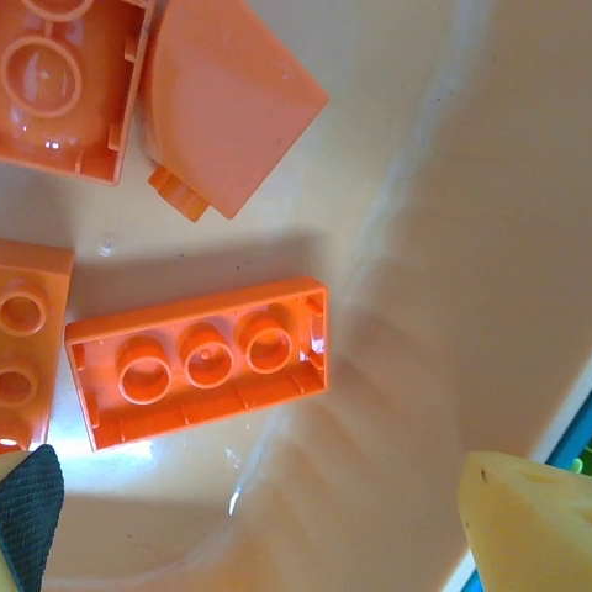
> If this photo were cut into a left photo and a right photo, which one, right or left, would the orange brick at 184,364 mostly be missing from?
right
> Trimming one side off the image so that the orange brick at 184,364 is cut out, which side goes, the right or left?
left
